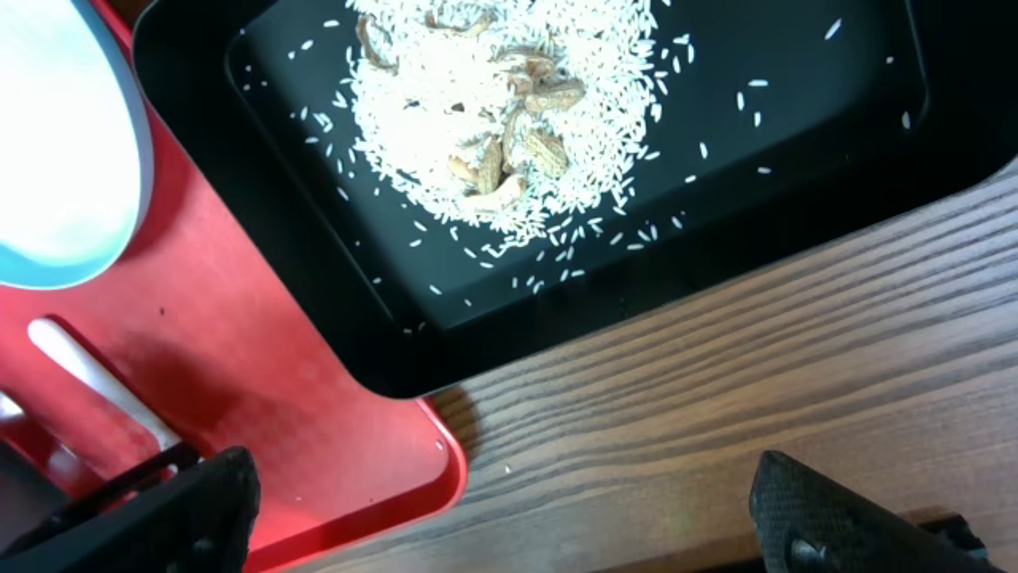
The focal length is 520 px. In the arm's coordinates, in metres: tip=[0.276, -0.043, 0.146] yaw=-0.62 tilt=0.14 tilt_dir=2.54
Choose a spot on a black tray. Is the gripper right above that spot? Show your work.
Black tray: pixel (861, 167)
Going straight down, the gripper lands at: (555, 221)
Gap right in the picture: about 0.120 m
Gap up in the picture: about 0.029 m
Picture right, in the arm's axes = (cos(yaw), sin(yaw)) = (cos(-0.62), sin(-0.62)) = (0.814, -0.581)
Picture up, in the arm's axes = (-sin(yaw), cos(yaw)) = (0.581, 0.814)
Move = gap right * picture right + gap up * picture up = 0.120 * (0.814, -0.581) + 0.029 * (0.581, 0.814) = (0.115, -0.046) m
Goal = tip + move = (0.276, -0.043) + (0.115, -0.046) = (0.391, -0.089) m
Length of the move = sqrt(0.115^2 + (-0.046)^2) = 0.124 m
Lined up (within 0.02 m)? 0.124 >= 0.02, so no
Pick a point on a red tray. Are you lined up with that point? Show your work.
Red tray: pixel (188, 317)
Going straight down, the gripper lands at: (555, 221)
Gap right in the picture: about -0.209 m
Gap up in the picture: about -0.069 m
Picture right, in the arm's axes = (cos(yaw), sin(yaw)) = (cos(-0.62), sin(-0.62)) = (0.814, -0.581)
Picture up, in the arm's axes = (-sin(yaw), cos(yaw)) = (0.581, 0.814)
Move = gap right * picture right + gap up * picture up = -0.209 * (0.814, -0.581) + (-0.069) * (0.581, 0.814) = (-0.210, 0.065) m
Goal = tip + move = (0.276, -0.043) + (-0.210, 0.065) = (0.066, 0.022) m
Length of the move = sqrt((-0.210)^2 + 0.065^2) = 0.220 m
Lined up (within 0.02 m)? 0.220 >= 0.02, so no
